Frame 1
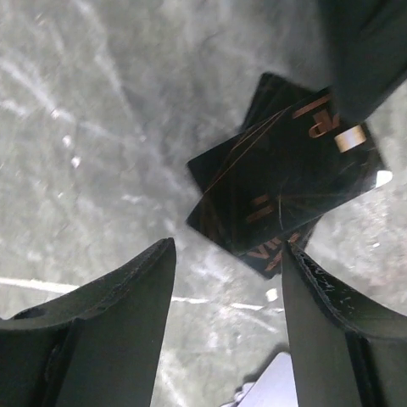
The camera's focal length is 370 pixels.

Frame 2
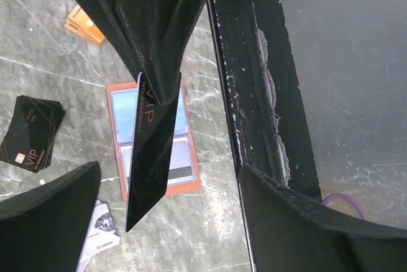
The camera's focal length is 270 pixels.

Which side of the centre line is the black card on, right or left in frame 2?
left
